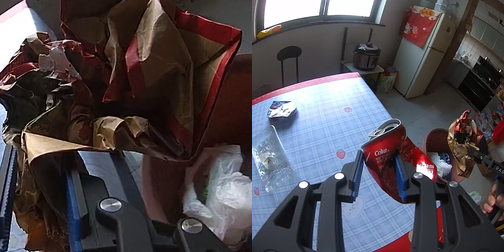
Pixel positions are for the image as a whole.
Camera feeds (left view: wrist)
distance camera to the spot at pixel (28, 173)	11 centimetres
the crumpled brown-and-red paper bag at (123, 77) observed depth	13 centimetres
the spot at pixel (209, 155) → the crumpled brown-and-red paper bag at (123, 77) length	27 centimetres
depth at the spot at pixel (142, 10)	14 centimetres
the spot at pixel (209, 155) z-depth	36 centimetres
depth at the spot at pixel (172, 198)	32 centimetres
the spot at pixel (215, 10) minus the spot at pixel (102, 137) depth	126 centimetres
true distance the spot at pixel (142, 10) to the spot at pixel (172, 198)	24 centimetres
